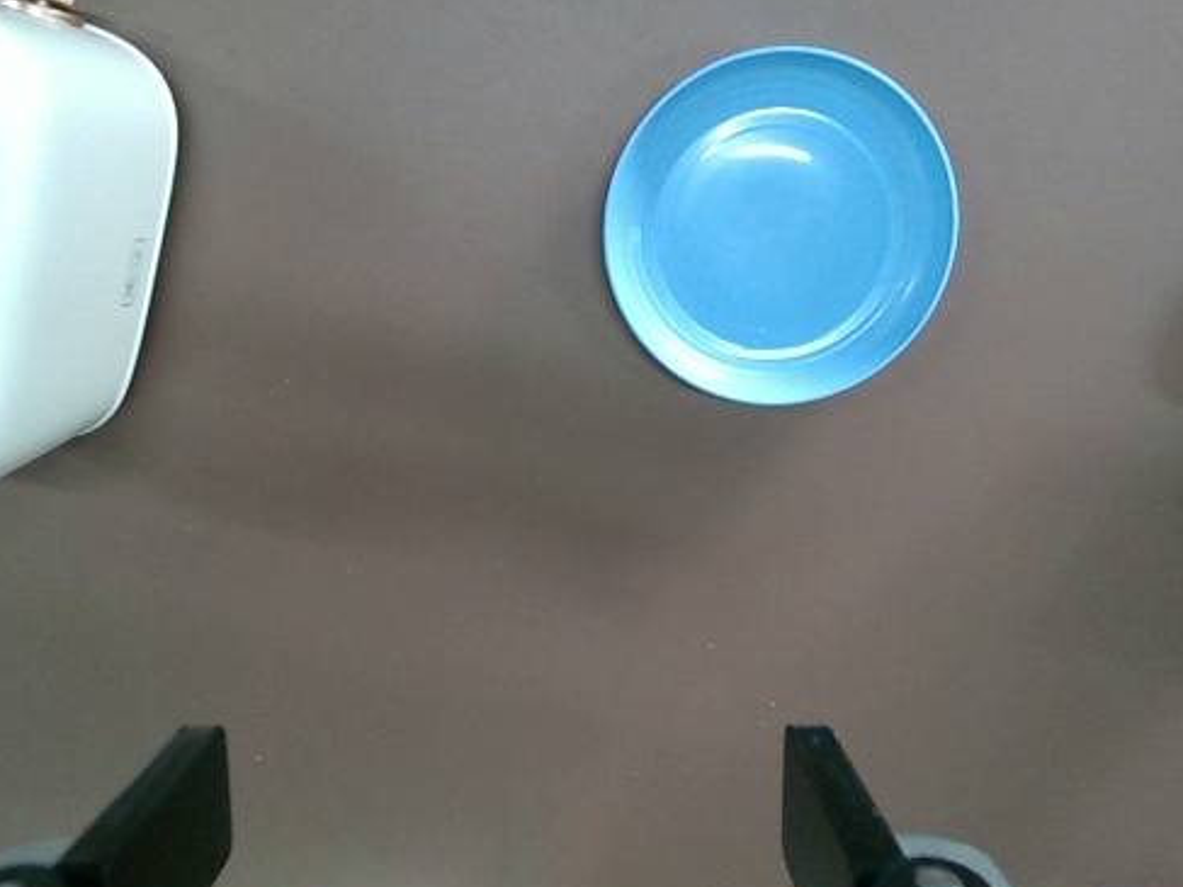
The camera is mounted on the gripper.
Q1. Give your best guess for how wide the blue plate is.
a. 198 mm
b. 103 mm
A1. a. 198 mm

